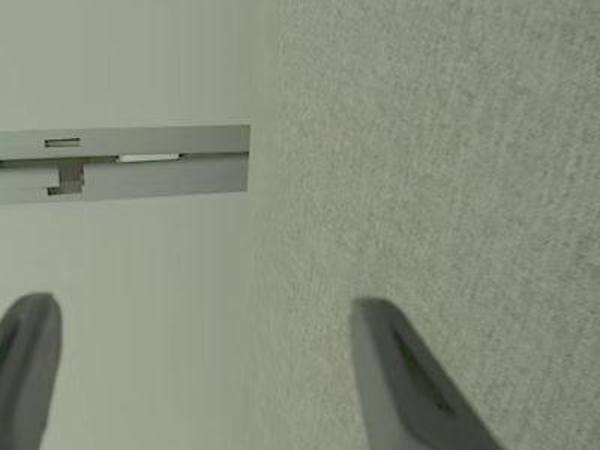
Let me know the depth of the spot at pixel [93, 56]. In cm, please. -> The camera is 70.0 cm from the spot at pixel [93, 56].
How far does the spot at pixel [92, 398] lie from the point of view of this shot (cm)? -> Approximately 88.0 cm.
Estimate depth: the spot at pixel [63, 212]. In cm, please. -> Depth: 76.1 cm.
Tell which is farther away: the spot at pixel [9, 5] or the spot at pixel [231, 351]. -> I'd go with the spot at pixel [231, 351].
